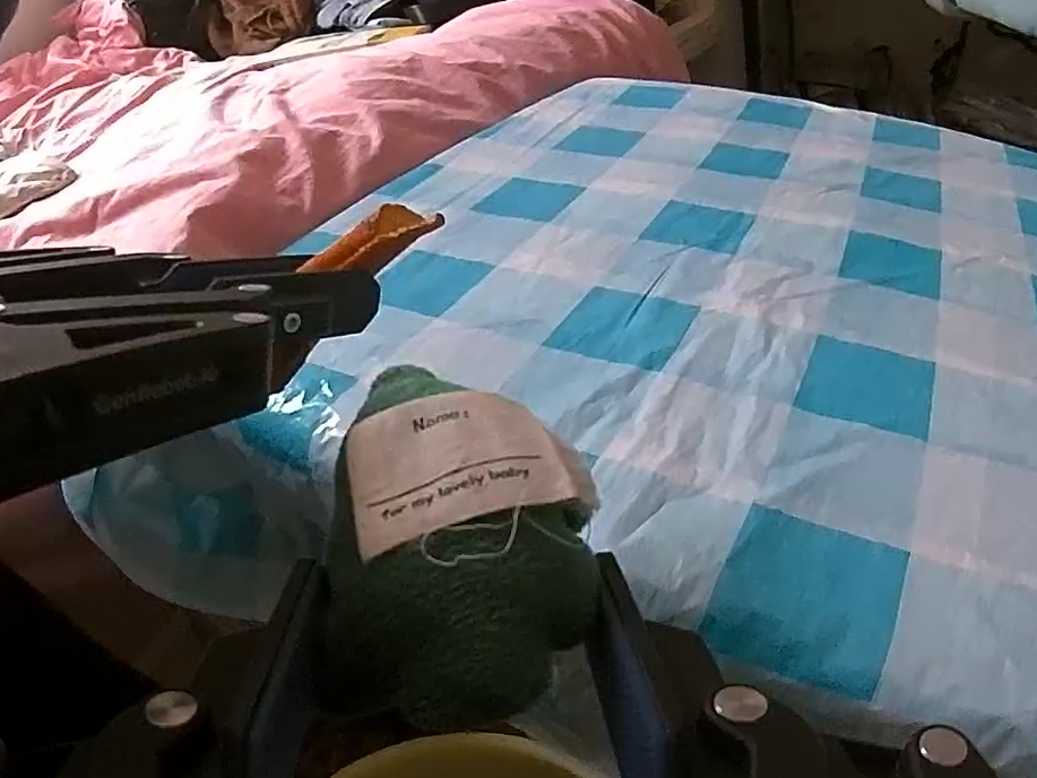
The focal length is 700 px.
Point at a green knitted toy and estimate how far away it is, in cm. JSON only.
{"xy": [451, 643], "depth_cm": 9.1}
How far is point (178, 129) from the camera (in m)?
0.619
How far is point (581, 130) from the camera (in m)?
0.501
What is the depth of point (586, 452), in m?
0.240
